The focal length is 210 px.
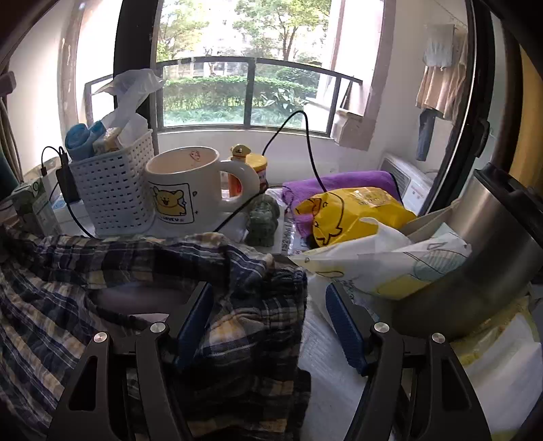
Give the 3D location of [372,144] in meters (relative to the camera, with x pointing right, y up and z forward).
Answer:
(0.965, 0.826, 1.657)

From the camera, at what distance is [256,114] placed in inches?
64.19

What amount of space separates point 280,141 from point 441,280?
5.902 ft

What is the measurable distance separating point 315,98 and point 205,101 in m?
0.976

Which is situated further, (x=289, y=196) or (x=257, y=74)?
(x=257, y=74)

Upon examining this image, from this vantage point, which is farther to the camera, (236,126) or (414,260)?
(236,126)

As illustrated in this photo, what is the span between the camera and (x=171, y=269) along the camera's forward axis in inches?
5.07

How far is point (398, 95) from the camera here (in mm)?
1285

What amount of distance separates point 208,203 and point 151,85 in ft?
0.654

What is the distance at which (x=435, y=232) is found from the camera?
4.21 inches

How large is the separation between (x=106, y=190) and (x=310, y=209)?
0.240 metres

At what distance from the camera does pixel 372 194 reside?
0.195 meters

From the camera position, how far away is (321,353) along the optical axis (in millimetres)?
145

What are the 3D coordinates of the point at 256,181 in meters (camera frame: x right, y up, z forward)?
(-0.015, 0.061, 0.248)

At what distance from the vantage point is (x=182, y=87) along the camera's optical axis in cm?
134.2

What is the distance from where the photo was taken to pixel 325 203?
0.201 meters

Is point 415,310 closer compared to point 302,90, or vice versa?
point 415,310

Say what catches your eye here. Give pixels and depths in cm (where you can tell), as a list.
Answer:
- counter [326,360]: 14.0 cm
- bunched pants [251,305]
